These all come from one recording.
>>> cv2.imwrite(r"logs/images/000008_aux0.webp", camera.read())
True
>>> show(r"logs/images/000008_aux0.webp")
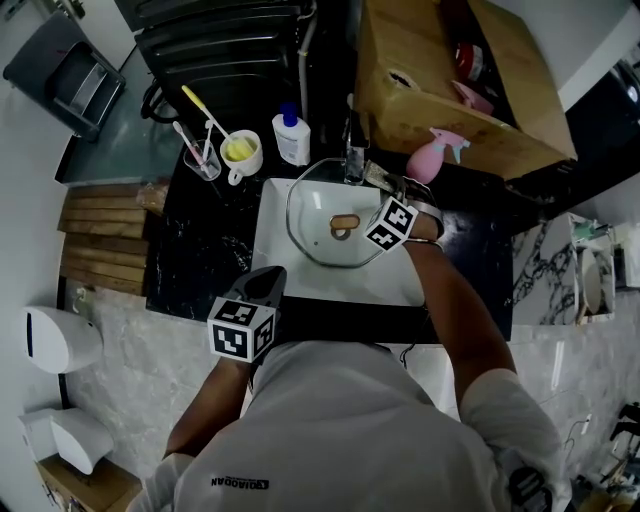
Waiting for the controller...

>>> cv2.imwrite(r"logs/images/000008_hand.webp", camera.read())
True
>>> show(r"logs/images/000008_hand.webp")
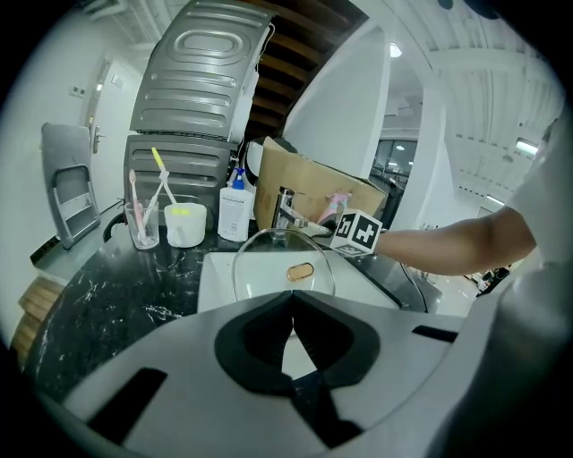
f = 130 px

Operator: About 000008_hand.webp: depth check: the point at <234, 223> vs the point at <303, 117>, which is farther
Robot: The point at <303, 117>.
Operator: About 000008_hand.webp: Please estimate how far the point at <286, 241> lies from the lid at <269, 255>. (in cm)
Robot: 9.5 cm.
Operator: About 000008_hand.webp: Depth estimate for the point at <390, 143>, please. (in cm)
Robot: 446.8 cm.
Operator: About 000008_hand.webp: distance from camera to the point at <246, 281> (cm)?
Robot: 30.8 cm.
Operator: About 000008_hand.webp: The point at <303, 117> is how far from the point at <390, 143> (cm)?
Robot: 551.0 cm.
